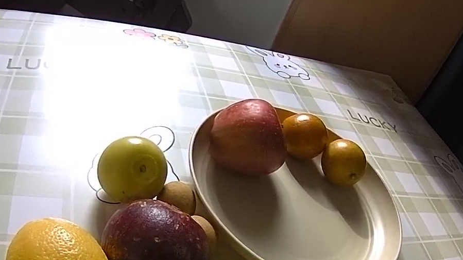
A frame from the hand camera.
the red apple near (246,133) width, estimated (inches) = 2.3
the beige oval plate near (335,238) depth value (inches) = 12.0
